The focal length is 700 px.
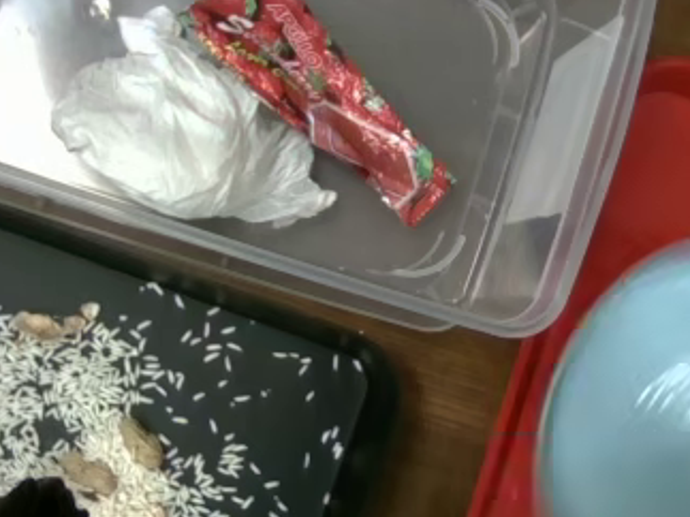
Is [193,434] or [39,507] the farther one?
[193,434]

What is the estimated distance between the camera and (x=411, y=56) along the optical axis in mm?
341

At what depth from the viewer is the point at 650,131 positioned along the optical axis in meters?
0.345

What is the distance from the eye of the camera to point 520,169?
12.77 inches

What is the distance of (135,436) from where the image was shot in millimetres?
315

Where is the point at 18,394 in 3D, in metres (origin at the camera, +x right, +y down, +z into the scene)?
(-0.141, 0.059, 0.315)

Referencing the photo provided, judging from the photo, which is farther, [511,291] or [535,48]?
[535,48]

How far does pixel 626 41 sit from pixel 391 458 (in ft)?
0.680

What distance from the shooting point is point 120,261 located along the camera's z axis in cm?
32.0

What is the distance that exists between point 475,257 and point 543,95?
86 millimetres

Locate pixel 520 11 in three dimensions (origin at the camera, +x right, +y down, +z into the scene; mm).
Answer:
(89, -125, 345)

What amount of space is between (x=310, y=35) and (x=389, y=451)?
0.646 ft

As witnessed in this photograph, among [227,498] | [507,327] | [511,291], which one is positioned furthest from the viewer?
[227,498]

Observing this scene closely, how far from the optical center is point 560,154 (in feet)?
0.892

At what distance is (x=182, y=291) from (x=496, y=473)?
0.556ft

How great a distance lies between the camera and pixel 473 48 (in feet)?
1.128

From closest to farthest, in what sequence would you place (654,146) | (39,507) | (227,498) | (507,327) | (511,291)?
(39,507) → (507,327) → (511,291) → (227,498) → (654,146)

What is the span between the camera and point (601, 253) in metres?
0.338

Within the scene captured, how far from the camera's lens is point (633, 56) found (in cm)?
24.4

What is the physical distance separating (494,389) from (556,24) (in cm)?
18.1

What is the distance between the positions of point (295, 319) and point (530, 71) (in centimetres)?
16.8

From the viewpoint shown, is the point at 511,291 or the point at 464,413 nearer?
the point at 511,291

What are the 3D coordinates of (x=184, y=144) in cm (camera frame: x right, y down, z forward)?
(-6.3, -4.6, 28.7)
